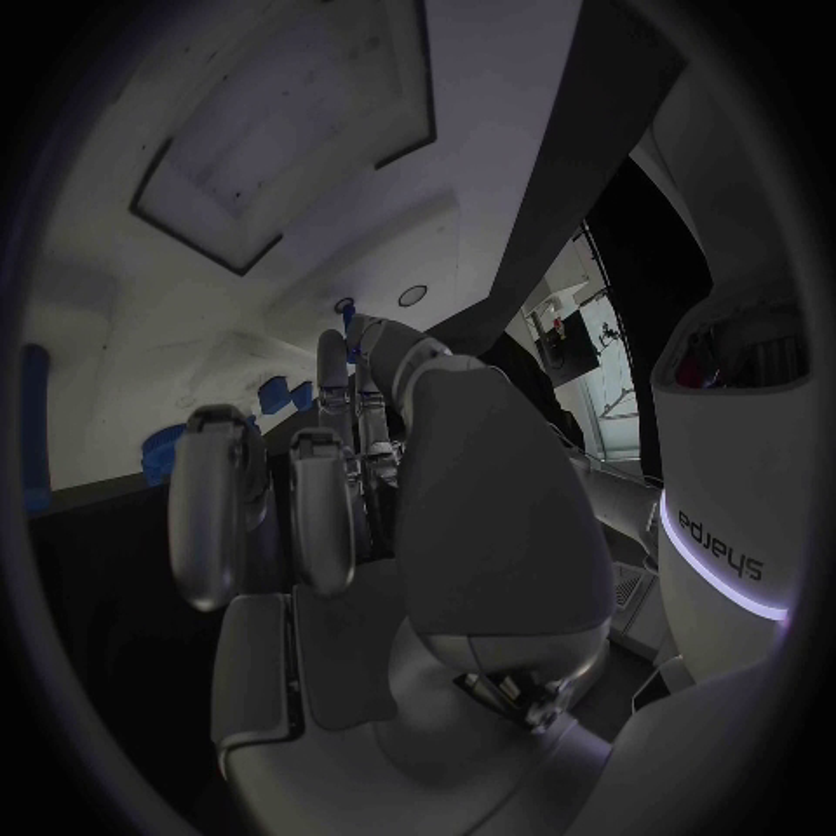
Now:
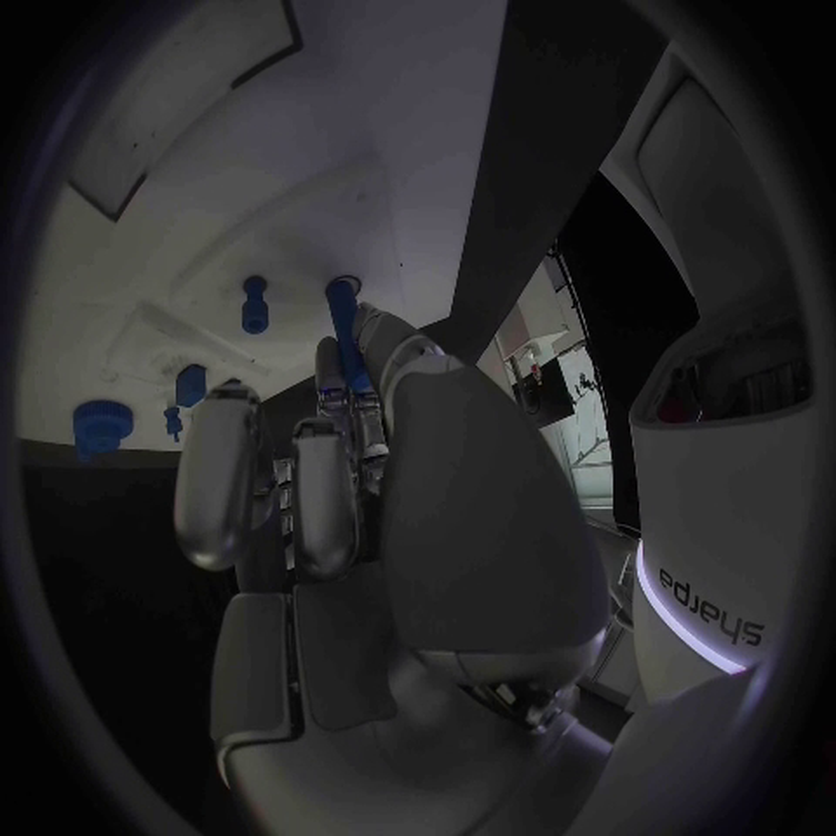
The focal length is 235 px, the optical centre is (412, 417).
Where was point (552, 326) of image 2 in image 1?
[573, 278]
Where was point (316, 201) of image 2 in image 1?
[405, 235]
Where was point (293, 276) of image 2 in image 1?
[375, 291]
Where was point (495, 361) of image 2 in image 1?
[519, 324]
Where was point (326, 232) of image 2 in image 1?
[408, 256]
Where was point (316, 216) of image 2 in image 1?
[403, 246]
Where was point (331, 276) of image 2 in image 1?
[406, 287]
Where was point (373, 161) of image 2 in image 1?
[452, 201]
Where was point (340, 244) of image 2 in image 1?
[417, 263]
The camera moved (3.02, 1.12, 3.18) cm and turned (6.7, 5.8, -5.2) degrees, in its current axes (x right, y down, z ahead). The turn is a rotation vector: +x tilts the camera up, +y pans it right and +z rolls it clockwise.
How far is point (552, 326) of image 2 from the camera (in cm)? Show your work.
Same point in image 1: (573, 278)
Lens distortion: too large to triangulate
Depth by eye ≈ 141.7 cm
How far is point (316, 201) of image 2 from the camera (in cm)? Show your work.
Same point in image 1: (405, 235)
Lens distortion: too large to triangulate
Depth by eye ≈ 7.2 cm
